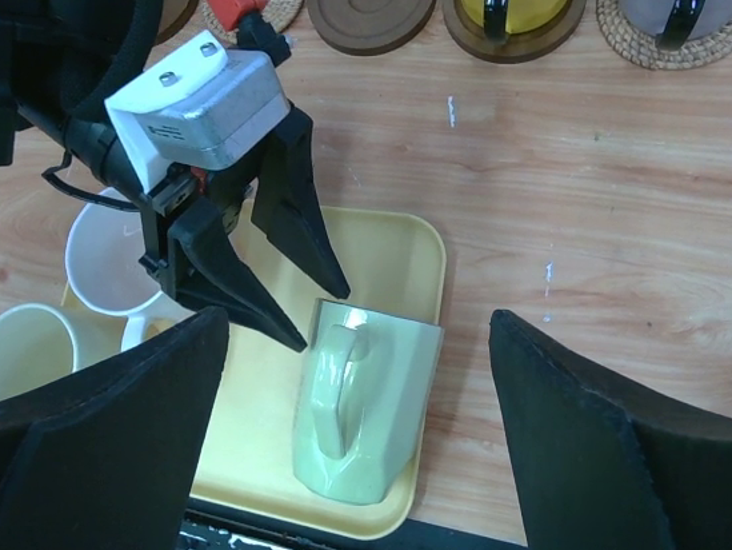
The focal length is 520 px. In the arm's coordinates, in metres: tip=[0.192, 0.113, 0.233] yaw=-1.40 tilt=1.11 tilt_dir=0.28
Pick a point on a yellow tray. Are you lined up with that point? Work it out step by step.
Yellow tray: at (390, 252)
Going straight down, the gripper lands at: (422, 352)
Offset right in the picture ≈ -0.032 m
Offset up in the picture ≈ 0.075 m
Picture right, in the arm's axes = (cos(yaw), sin(yaw)) = (cos(-1.40), sin(-1.40)) = (0.170, -0.985)
Picture up, in the arm's axes = (-sin(yaw), cos(yaw)) = (0.985, 0.170)
Move = offset right · picture right + offset up · picture up = -0.032 · (0.170, -0.985) + 0.075 · (0.985, 0.170) = (0.068, 0.044) m
New position = tip + move = (0.192, 0.113) + (0.068, 0.044) = (0.260, 0.157) m
Distance to move = √(0.068² + 0.044²) = 0.081 m
Lined up (within 0.02 m)? 0.081 ≥ 0.02, so no
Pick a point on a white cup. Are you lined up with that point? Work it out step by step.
White cup: at (108, 279)
Going straight down, the gripper lands at: (422, 352)
Offset right in the picture ≈ -0.214 m
Offset up in the picture ≈ 0.050 m
Picture right, in the arm's axes = (cos(yaw), sin(yaw)) = (cos(-1.40), sin(-1.40)) = (0.170, -0.985)
Picture up, in the arm's axes = (-sin(yaw), cos(yaw)) = (0.985, 0.170)
Move = offset right · picture right + offset up · picture up = -0.214 · (0.170, -0.985) + 0.050 · (0.985, 0.170) = (0.013, 0.219) m
New position = tip + move = (0.192, 0.113) + (0.013, 0.219) = (0.205, 0.332) m
Distance to move = √(0.013² + 0.219²) = 0.219 m
Lined up (within 0.02 m)? 0.219 ≥ 0.02, so no
